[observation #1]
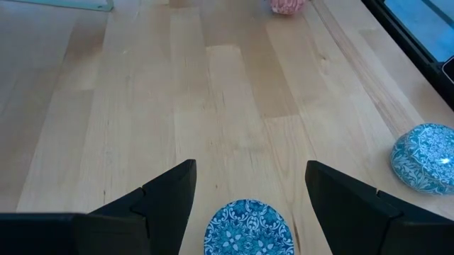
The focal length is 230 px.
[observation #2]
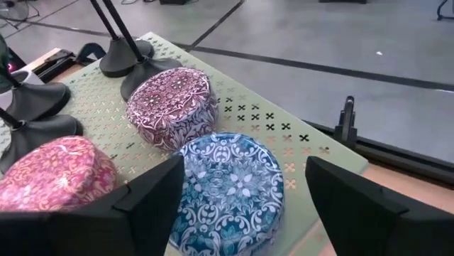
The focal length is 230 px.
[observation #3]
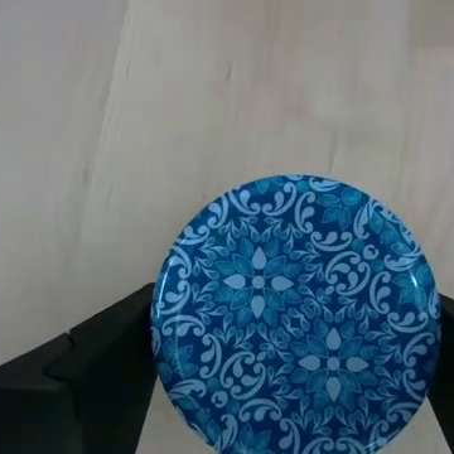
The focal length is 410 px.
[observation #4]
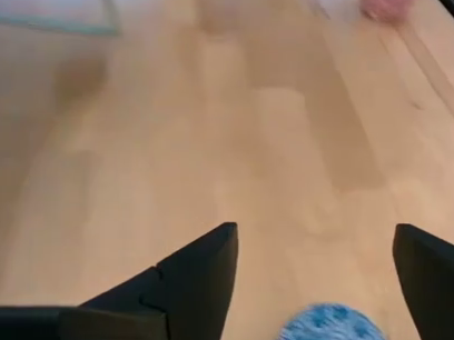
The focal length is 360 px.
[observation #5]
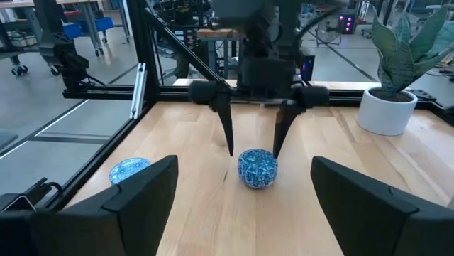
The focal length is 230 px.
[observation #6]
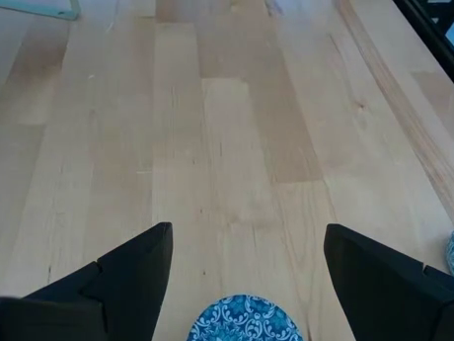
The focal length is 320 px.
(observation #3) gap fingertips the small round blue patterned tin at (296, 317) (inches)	1
